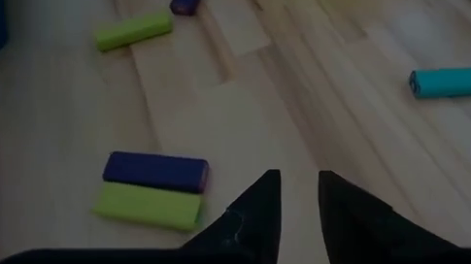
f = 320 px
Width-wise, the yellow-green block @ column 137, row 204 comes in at 23 millimeters.
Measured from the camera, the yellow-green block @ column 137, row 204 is 224 millimeters away.
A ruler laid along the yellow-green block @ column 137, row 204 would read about 74 millimeters.
